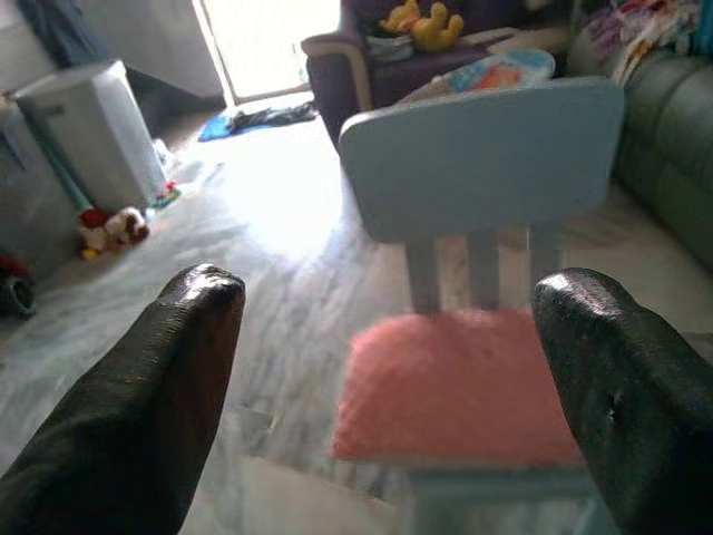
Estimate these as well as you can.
Q1. whats closer to the camera the spot at pixel (657, 39) or the spot at pixel (517, 182)
A1. spot at pixel (517, 182)

Q2. Find the depth of the spot at pixel (182, 506). I need it in centimeters. Just the number.
A2. 8.1

Q3. Can you tell me whether the spot at pixel (198, 302) or the spot at pixel (498, 312) is closer to the camera?
A3. spot at pixel (198, 302)

Q4. Give me the range from the camera to the pillow at (457, 385). I need it in centimeters. Just the number.
A4. 56.4

Q5. Of the two, the spot at pixel (545, 224) and the spot at pixel (658, 110), which is closest to the camera?
A5. spot at pixel (545, 224)

Q6. Distance, the spot at pixel (657, 39) to the pillow at (457, 385), in centimeters? Just the number.
A6. 110.5

Q7. If I drew a straight line from the spot at pixel (517, 182) to the spot at pixel (658, 110), how long would it be, in centimeters? Just the number.
A7. 72.6

